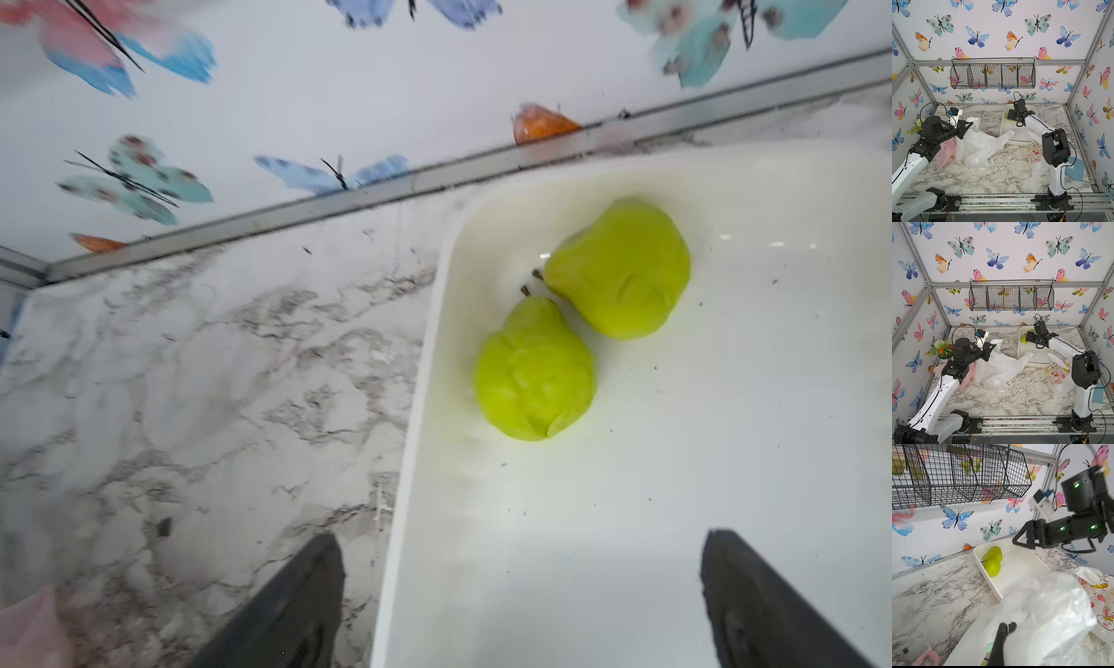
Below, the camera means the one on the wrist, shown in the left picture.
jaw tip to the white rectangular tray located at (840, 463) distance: 22.2 cm.
